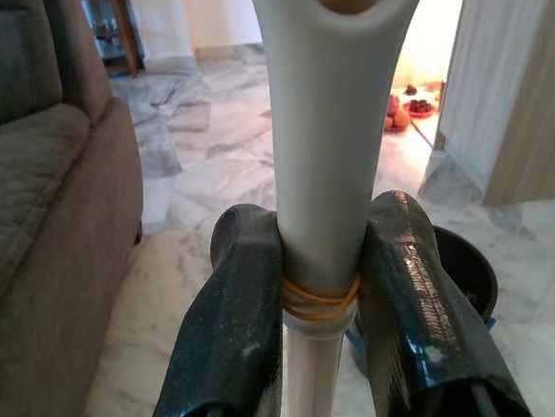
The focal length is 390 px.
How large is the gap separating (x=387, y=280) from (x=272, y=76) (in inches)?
1.61

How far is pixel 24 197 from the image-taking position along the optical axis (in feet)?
1.99

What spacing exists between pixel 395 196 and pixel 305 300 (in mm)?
34

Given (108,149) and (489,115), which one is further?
(489,115)

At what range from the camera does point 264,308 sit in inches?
2.56

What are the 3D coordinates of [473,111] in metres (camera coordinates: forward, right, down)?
(1.261, 0.647, -0.321)

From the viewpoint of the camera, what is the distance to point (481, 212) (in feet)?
4.04

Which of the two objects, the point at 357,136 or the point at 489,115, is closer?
the point at 357,136

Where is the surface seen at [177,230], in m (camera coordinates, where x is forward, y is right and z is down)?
(1.284, -0.326, 0.072)

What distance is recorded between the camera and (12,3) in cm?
80.8

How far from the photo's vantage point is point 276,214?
0.09 meters

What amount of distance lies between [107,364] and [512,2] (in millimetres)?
1381

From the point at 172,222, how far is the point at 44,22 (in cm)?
66.6

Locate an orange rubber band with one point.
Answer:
(316, 299)

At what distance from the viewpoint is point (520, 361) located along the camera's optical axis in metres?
0.84

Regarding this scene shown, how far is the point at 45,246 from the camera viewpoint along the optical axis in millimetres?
627

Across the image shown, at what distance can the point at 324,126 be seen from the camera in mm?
64

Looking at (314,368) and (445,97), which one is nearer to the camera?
(314,368)
